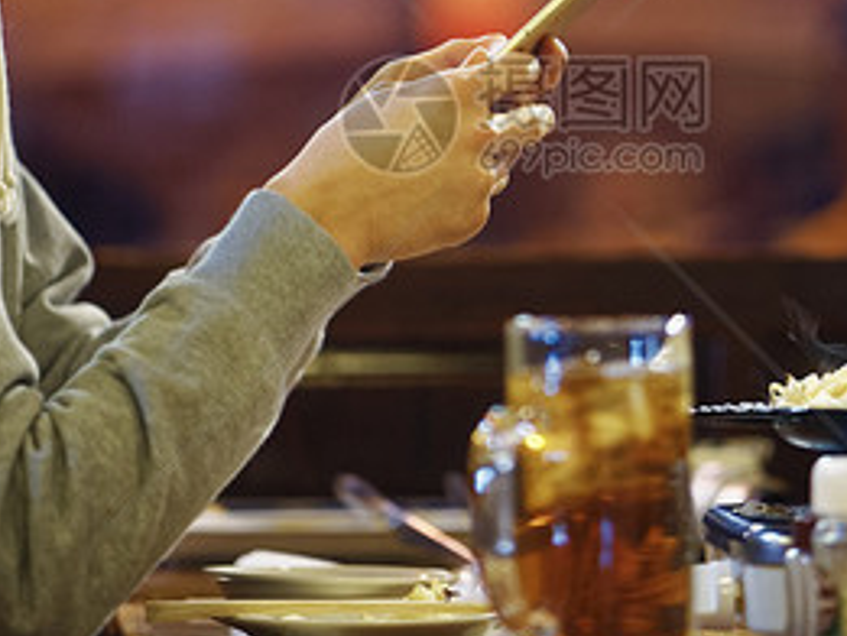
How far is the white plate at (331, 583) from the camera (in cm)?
212.8
